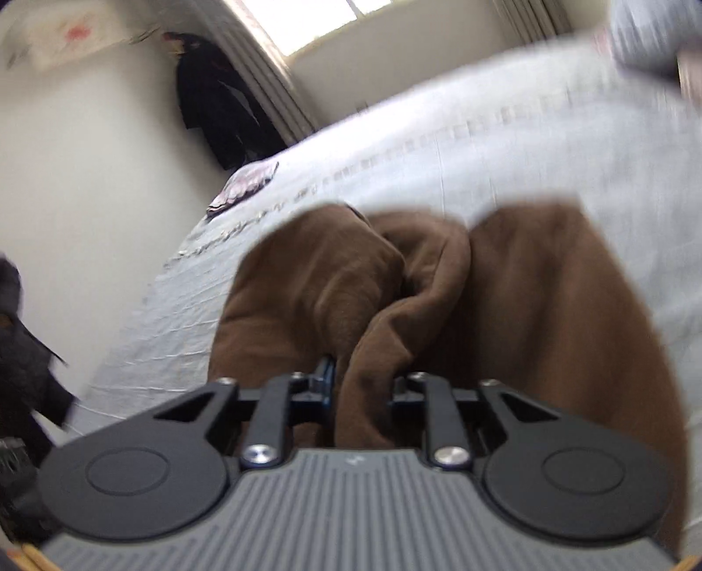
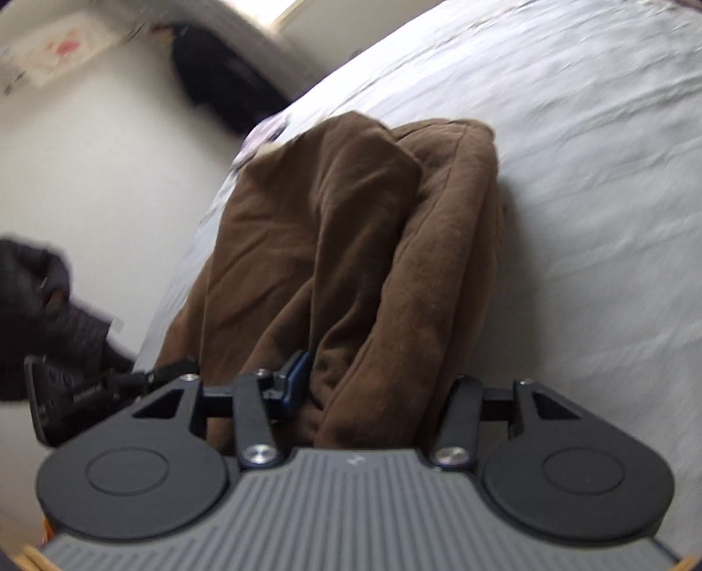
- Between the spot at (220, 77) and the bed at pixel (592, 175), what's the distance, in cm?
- Approximately 239.0 centimeters
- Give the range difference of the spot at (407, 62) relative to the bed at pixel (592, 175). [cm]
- Approximately 44.5 centimeters
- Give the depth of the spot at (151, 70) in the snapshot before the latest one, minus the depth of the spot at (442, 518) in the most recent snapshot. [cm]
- 155.7 centimeters
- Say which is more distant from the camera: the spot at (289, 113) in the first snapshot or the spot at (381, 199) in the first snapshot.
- The spot at (289, 113) in the first snapshot
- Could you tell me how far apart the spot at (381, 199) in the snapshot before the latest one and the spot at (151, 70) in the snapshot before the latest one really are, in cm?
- Approximately 228.9 centimeters
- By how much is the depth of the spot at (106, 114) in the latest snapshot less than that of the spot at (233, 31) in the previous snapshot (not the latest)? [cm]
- 24.3 centimeters
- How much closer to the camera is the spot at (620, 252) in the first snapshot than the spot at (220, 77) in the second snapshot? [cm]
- 158.0 centimeters
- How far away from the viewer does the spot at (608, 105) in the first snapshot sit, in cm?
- Approximately 38.7 centimeters
